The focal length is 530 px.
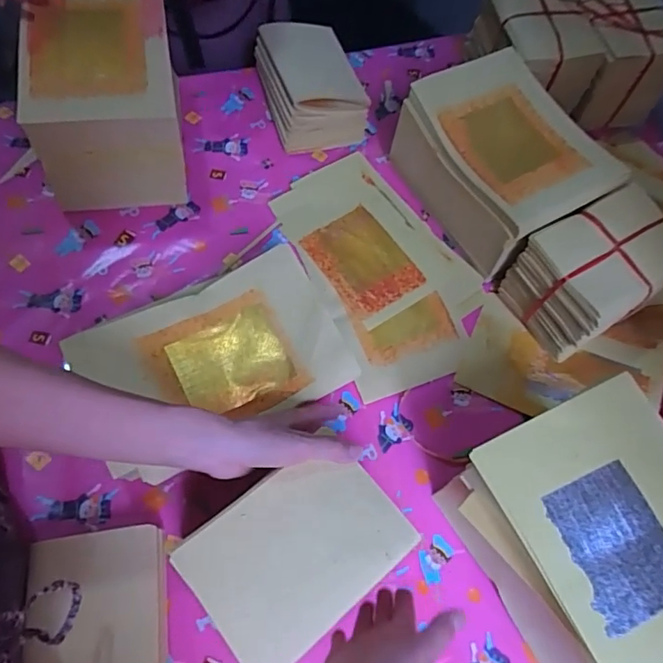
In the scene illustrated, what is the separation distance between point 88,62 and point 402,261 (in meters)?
0.432

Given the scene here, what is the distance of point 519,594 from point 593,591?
5.76 inches

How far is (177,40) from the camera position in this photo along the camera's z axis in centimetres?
84.9

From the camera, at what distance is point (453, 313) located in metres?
0.674

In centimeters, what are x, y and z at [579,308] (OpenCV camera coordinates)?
(26.6, -2.4, 57.1)

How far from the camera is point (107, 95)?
590mm

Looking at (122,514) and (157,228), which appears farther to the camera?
(157,228)

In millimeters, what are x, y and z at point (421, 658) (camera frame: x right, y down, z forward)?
(64, 232, 378)

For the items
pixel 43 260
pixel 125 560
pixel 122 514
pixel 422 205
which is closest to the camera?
pixel 125 560

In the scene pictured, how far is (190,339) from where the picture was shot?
0.539m

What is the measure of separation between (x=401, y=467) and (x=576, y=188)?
0.374 meters

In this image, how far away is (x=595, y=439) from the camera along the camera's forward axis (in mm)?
447

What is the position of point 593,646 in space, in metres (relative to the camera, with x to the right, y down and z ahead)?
(0.193, 0.232, 0.393)

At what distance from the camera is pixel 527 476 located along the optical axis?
0.438m

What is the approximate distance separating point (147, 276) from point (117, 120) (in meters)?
0.188

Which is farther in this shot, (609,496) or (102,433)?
(609,496)

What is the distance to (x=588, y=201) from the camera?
610 mm

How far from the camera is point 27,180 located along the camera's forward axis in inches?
27.48

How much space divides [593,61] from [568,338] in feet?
1.250

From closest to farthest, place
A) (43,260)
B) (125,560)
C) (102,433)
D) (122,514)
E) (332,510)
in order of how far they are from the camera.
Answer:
1. (102,433)
2. (332,510)
3. (125,560)
4. (122,514)
5. (43,260)

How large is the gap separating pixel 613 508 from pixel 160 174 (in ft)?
1.932

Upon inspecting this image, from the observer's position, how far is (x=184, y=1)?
0.782 m

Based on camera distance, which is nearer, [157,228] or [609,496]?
[609,496]
